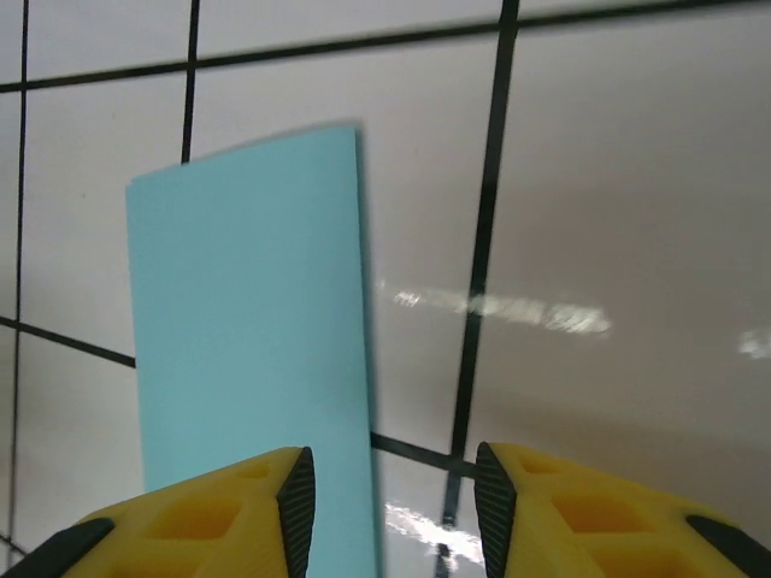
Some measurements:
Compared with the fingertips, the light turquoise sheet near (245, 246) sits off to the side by 4 centimeters to the left.
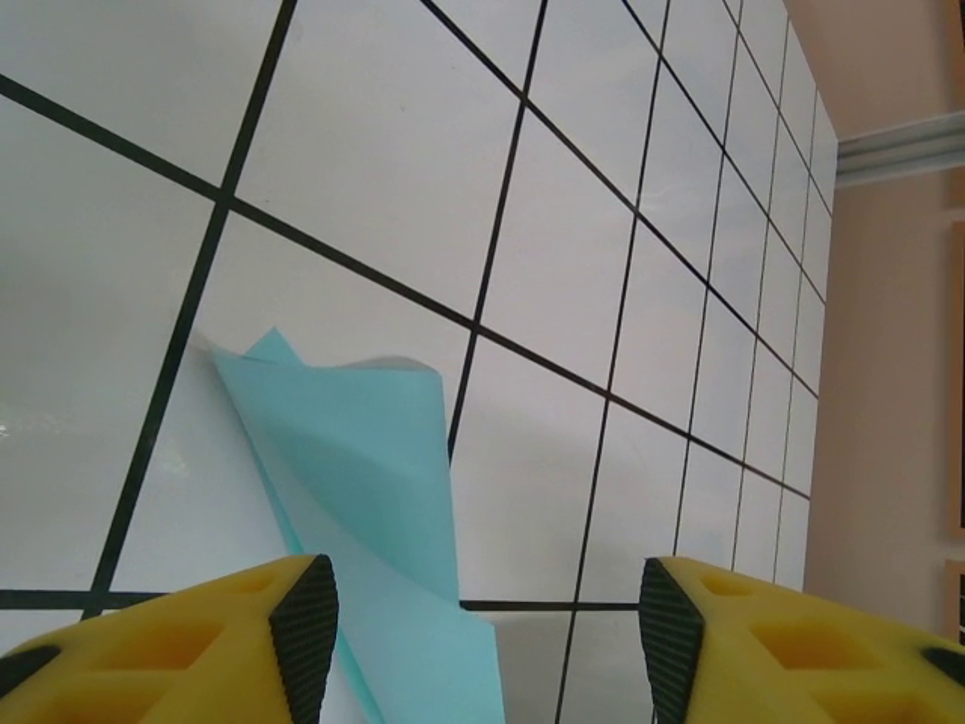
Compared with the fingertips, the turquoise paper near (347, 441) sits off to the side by 4 centimeters to the left.
